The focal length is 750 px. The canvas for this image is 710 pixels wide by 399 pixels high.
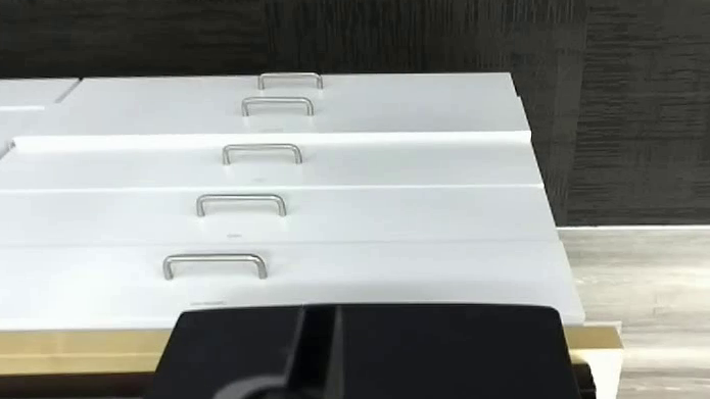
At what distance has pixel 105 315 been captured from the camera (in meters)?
0.785

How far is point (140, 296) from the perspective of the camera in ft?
2.659

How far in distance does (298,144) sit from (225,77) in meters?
0.343

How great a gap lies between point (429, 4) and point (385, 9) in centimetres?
8.4

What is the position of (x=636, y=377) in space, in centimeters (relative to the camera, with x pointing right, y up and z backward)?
(73.8, -46.5, -189.0)

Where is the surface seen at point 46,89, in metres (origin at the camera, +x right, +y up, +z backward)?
(-0.554, 0.196, -1.414)

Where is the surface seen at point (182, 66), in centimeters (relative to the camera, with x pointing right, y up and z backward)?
(-34.4, 26.4, -155.8)

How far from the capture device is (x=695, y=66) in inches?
58.36

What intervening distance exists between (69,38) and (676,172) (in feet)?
4.207

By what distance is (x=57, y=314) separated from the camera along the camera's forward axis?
0.791 metres

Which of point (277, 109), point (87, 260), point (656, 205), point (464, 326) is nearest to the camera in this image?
point (464, 326)

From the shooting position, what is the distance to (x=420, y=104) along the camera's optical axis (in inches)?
49.17

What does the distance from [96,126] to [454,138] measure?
1.861ft

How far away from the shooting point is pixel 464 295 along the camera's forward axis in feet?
2.538

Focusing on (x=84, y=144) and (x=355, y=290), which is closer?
(x=355, y=290)

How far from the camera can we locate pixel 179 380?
562 mm

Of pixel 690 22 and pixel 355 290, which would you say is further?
pixel 690 22

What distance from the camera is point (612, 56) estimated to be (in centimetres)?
148.1

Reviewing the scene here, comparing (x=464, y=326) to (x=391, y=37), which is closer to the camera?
(x=464, y=326)

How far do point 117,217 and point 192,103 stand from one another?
14.96 inches

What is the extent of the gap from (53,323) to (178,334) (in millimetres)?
233

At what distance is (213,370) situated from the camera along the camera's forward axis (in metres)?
0.567

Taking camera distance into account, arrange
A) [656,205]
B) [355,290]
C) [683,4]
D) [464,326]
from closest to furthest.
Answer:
[464,326]
[355,290]
[683,4]
[656,205]
